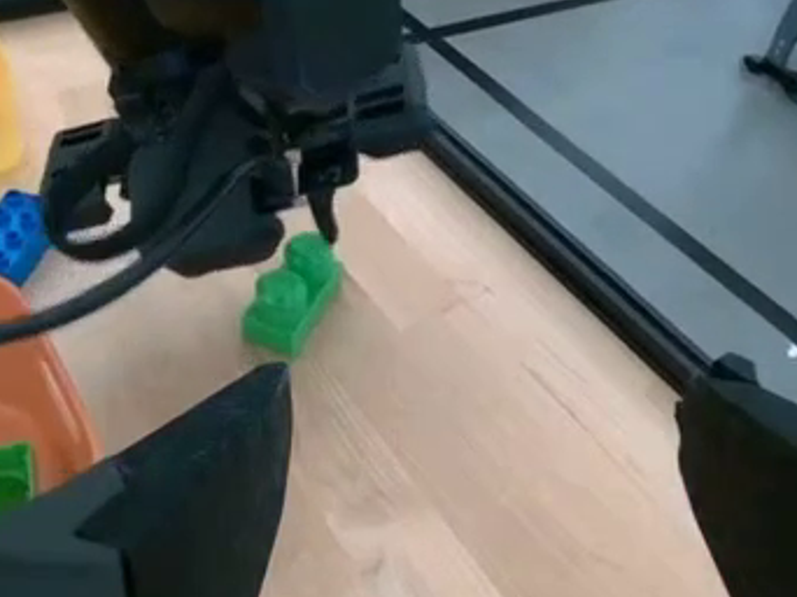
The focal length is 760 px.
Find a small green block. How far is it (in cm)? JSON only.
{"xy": [297, 290], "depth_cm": 38.6}
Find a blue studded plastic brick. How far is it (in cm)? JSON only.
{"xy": [8, 246], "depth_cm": 40.5}
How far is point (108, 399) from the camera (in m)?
0.369
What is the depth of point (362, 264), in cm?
45.6
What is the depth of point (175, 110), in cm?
28.4
